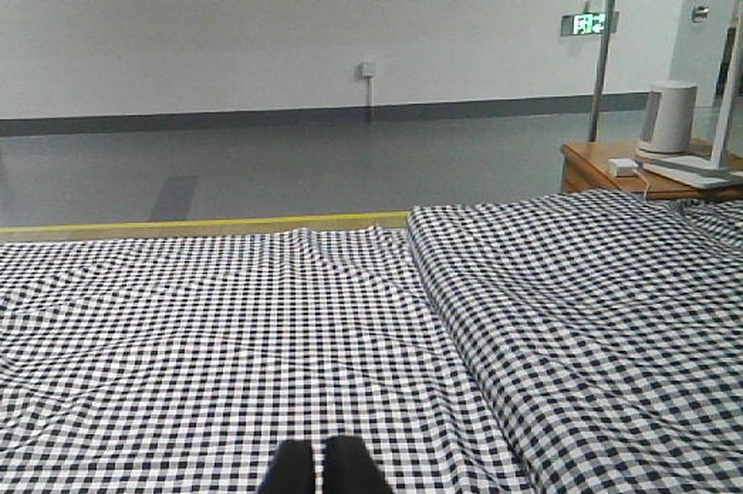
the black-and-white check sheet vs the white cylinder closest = the black-and-white check sheet
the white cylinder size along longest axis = 0.6 feet
